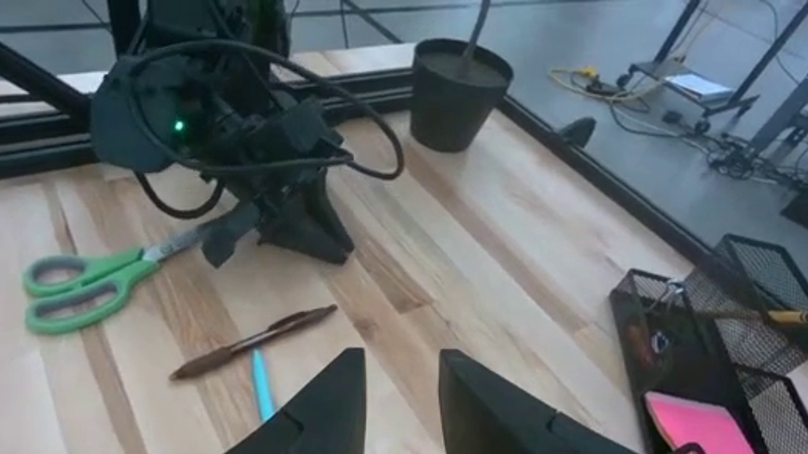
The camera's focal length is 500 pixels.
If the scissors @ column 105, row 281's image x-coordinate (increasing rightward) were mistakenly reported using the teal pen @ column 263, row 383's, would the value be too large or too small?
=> Too large
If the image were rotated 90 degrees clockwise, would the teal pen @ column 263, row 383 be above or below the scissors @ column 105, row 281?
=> Below
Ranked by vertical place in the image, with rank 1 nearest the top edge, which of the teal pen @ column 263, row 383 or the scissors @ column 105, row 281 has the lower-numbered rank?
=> The scissors
